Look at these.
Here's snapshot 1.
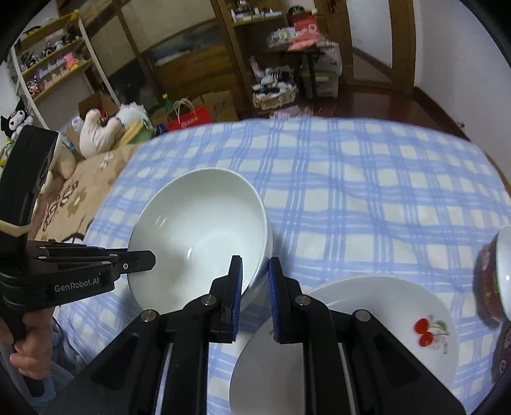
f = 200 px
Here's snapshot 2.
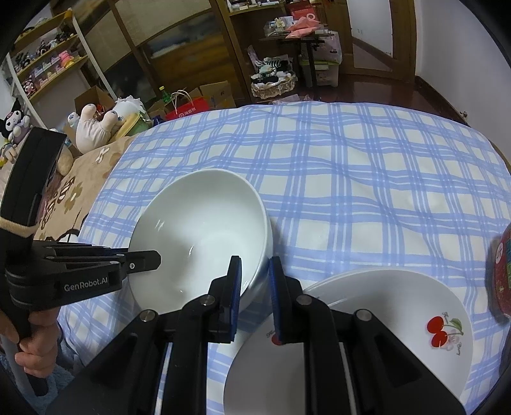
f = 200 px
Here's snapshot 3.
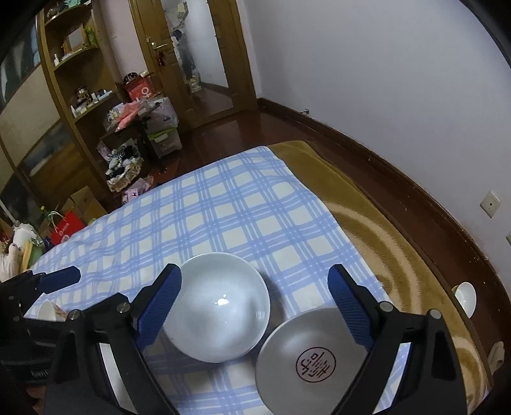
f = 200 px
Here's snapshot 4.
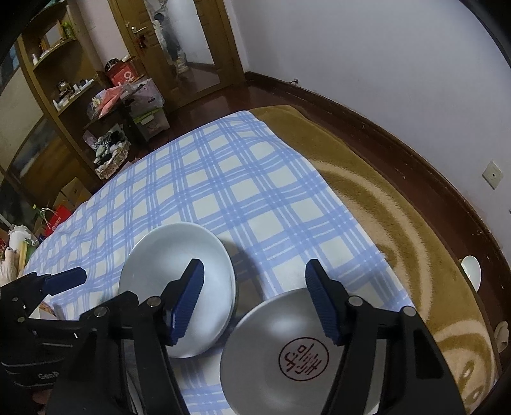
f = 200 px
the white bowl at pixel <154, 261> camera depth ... 17 centimetres.
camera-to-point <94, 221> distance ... 28 centimetres.
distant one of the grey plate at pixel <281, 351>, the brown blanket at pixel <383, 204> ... The brown blanket.
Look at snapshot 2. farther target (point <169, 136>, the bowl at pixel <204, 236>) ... Point <169, 136>.
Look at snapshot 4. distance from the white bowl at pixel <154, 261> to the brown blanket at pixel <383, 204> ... 26 centimetres.
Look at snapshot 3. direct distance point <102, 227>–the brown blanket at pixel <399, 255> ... 57 centimetres.
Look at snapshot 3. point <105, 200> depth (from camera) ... 117 centimetres.
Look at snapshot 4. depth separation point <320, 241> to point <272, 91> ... 127 centimetres.
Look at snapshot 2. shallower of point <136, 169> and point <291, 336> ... Point <291, 336>.
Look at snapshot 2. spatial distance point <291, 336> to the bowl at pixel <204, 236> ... 15 centimetres.
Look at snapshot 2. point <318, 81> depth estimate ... 116 centimetres.
